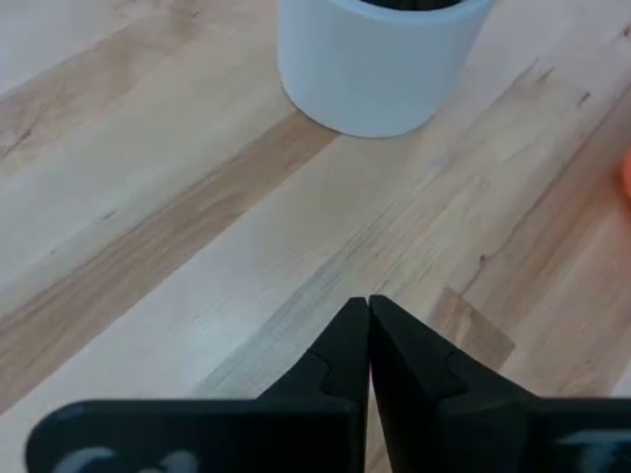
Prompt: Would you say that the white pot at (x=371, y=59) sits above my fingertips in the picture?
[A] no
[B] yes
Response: B

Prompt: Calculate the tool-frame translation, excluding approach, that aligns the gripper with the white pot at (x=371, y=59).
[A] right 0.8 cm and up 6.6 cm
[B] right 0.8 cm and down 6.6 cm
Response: A

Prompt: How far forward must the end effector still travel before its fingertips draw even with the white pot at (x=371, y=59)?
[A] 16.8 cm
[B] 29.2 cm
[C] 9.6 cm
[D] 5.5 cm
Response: C

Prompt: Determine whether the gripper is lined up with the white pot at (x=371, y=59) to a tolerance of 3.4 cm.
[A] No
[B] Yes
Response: A

